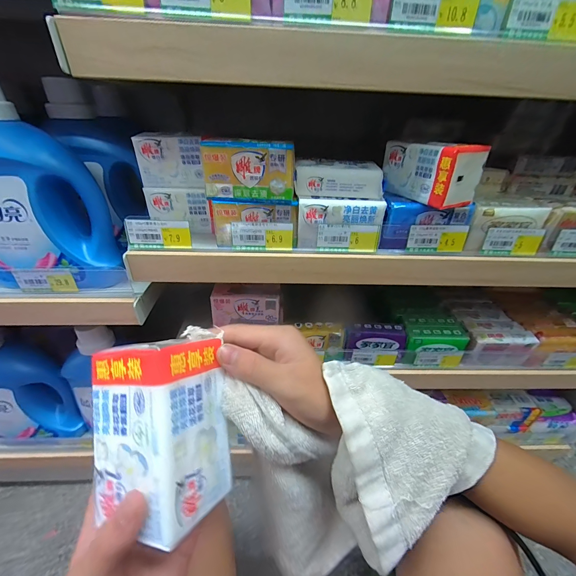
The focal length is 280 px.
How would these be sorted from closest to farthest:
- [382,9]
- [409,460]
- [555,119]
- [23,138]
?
1. [409,460]
2. [382,9]
3. [23,138]
4. [555,119]

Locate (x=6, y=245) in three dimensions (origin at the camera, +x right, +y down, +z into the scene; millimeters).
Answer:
(-383, -58, 384)

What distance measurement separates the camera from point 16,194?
1.162 ft

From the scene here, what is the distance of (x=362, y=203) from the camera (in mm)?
354

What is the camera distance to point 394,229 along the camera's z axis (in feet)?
1.224

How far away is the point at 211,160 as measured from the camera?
0.325 metres

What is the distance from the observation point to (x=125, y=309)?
1.419ft

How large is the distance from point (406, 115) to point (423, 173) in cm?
26.5

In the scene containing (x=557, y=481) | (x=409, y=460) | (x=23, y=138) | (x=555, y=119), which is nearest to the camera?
(x=409, y=460)

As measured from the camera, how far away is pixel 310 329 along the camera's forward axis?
485mm

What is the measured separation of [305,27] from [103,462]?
1.251 ft

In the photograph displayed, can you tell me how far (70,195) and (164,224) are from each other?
15.6 centimetres

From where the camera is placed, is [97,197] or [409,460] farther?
[97,197]

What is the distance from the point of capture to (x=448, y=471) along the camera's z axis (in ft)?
0.666

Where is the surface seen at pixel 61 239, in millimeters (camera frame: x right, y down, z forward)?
(-312, -67, 389)

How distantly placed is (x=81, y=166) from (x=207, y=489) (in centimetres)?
41.0

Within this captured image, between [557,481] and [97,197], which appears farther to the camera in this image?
[97,197]

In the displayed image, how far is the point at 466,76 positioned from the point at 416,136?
32.3 cm

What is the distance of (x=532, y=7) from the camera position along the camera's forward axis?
256 millimetres

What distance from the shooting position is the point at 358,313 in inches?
28.43

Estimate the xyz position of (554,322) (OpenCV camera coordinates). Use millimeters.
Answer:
(514, 67, 544)

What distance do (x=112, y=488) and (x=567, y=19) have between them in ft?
1.723

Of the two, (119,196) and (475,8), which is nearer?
(475,8)
